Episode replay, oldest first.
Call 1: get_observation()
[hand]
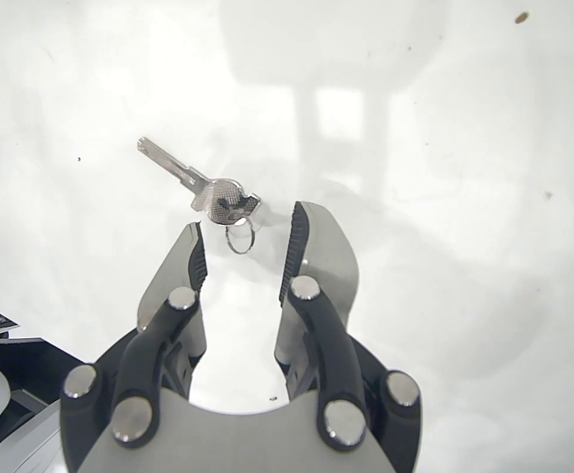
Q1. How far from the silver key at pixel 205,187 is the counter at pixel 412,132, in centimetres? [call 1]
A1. 9.1 centimeters

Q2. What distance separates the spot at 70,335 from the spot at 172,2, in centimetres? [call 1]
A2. 27.9 centimeters

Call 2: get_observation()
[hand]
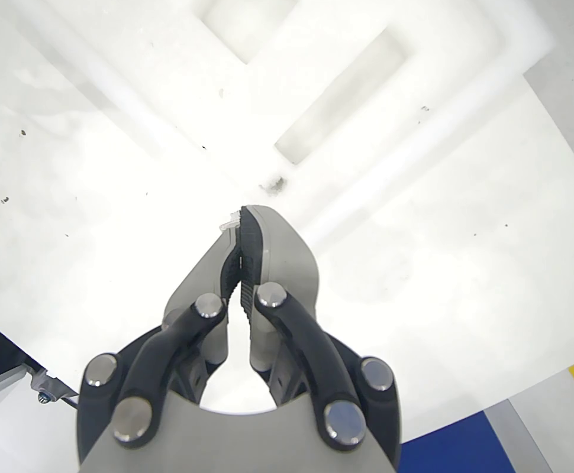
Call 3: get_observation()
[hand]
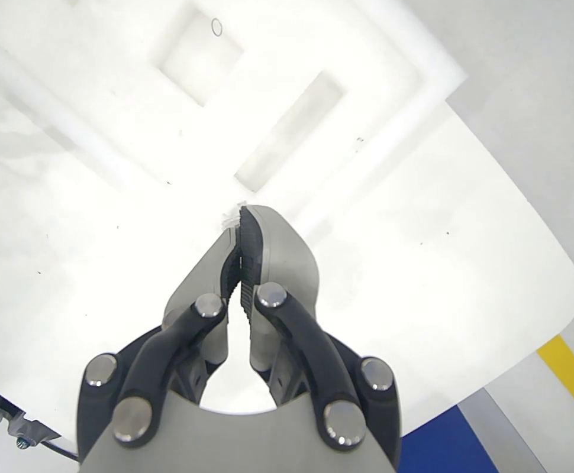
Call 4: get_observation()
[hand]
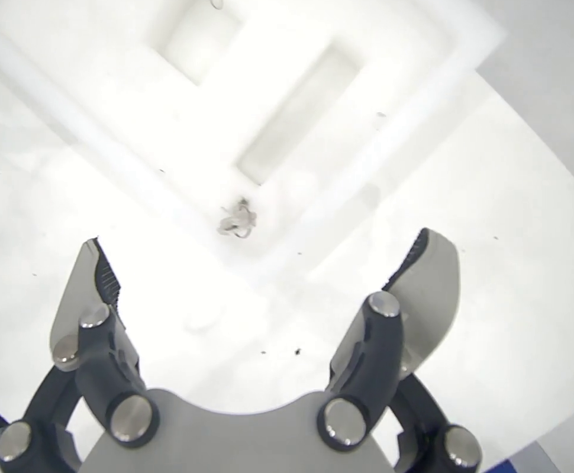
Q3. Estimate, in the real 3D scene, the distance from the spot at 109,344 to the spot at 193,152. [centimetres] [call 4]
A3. 13.8 centimeters

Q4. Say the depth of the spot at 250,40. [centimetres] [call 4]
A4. 16.2 centimeters

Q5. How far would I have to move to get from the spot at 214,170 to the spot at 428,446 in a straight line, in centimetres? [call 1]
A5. 23.9 centimeters

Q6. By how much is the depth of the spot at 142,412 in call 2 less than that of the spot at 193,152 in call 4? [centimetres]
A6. 12.5 centimeters

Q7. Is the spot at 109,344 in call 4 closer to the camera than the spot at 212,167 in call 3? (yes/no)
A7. yes

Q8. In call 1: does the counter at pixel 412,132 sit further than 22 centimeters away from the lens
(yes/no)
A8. no

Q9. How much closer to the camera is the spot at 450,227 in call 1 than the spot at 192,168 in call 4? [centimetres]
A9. 5.6 centimeters

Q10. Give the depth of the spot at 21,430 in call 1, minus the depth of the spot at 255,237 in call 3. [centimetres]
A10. 20.5 centimeters

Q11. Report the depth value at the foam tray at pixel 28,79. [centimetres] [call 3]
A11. 16.8 centimeters

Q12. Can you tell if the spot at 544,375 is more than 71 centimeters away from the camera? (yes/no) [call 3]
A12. yes

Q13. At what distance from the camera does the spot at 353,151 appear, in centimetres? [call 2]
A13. 18.9 centimeters

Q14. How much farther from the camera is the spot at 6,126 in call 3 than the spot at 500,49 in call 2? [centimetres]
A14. 5.3 centimeters

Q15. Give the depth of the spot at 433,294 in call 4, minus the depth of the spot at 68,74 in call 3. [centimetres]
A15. -7.9 centimeters

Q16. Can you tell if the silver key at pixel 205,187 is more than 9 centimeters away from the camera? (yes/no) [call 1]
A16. yes

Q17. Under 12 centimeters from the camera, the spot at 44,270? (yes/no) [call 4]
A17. no

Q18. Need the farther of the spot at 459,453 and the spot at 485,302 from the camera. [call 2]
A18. the spot at 459,453

